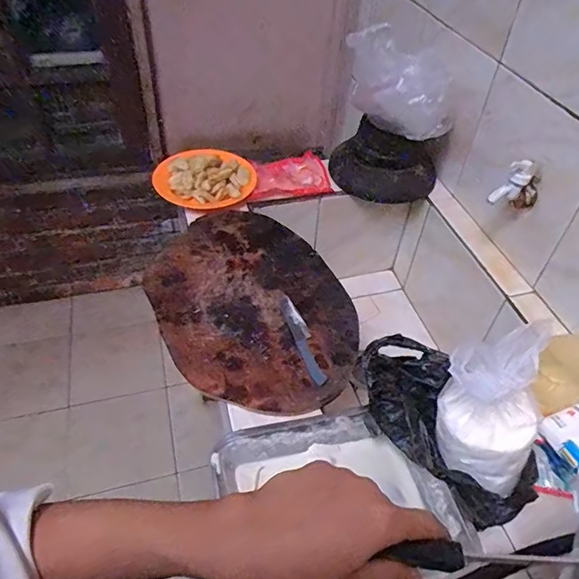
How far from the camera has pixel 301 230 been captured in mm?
1160

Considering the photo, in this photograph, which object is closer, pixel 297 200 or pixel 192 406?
pixel 297 200

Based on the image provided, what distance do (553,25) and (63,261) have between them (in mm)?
1675

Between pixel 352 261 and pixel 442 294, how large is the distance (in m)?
0.24

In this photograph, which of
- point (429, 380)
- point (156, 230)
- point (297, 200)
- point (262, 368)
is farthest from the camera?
point (156, 230)

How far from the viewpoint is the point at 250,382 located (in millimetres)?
712

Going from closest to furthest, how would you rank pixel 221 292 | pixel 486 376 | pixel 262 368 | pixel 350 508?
pixel 350 508 → pixel 486 376 → pixel 262 368 → pixel 221 292

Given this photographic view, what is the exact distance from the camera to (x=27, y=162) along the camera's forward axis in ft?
4.85

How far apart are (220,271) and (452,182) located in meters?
0.57

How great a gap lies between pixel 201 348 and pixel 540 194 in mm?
641

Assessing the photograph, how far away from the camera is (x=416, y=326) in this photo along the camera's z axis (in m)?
1.27

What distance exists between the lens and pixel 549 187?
0.83 metres

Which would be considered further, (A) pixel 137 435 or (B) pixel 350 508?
(A) pixel 137 435

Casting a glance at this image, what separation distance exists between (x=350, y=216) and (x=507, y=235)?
36.5 centimetres

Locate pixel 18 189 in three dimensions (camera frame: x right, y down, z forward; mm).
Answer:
(-858, -317, 1566)

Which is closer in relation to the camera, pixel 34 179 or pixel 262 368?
pixel 262 368

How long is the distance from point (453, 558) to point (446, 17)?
107.3cm

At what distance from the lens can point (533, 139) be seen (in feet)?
2.74

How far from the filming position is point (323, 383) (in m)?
0.71

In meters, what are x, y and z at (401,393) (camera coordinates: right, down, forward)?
(0.148, 0.137, 0.644)

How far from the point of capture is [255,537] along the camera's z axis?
0.918 feet

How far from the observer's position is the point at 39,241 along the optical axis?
1.74 meters

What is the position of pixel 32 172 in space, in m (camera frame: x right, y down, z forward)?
(-0.791, -0.362, 1.516)
